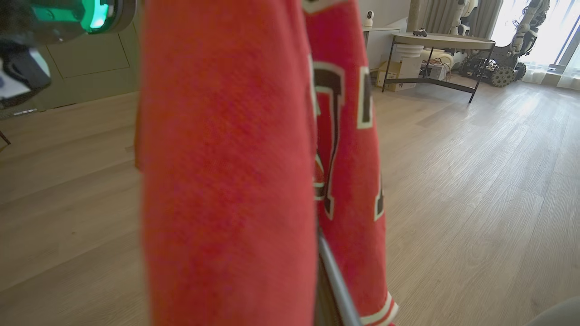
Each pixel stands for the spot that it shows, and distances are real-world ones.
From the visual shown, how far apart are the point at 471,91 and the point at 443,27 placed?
1.616 meters

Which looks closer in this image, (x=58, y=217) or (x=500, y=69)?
(x=58, y=217)

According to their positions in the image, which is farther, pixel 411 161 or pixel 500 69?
pixel 500 69

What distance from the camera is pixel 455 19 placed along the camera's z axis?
2456 millimetres

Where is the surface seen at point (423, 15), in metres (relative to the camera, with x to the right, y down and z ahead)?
(1.731, -1.891, 2.848)

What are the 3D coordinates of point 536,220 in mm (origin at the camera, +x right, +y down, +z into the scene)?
(890, 210, 776)

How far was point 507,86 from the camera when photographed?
231.8 cm

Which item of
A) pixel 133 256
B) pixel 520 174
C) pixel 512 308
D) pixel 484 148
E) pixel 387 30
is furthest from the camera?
pixel 387 30

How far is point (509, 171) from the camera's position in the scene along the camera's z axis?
1.033 m

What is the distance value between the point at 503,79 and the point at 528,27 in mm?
512

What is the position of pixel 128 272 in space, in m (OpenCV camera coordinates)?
(-0.451, 0.311, 0.622)

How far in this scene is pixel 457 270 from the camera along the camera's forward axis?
2.059 feet

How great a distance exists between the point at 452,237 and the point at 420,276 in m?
0.216

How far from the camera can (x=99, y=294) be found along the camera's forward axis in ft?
1.869

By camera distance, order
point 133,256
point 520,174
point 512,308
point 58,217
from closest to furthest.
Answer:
point 512,308
point 133,256
point 58,217
point 520,174

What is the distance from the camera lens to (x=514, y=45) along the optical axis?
2199 millimetres

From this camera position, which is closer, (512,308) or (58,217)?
(512,308)

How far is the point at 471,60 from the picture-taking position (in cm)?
261.9

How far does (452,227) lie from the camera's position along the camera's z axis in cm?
75.7

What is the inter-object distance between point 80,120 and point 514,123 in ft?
9.855

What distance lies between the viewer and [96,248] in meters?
0.686

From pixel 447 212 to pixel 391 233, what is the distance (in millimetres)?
258

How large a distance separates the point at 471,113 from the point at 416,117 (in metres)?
0.453
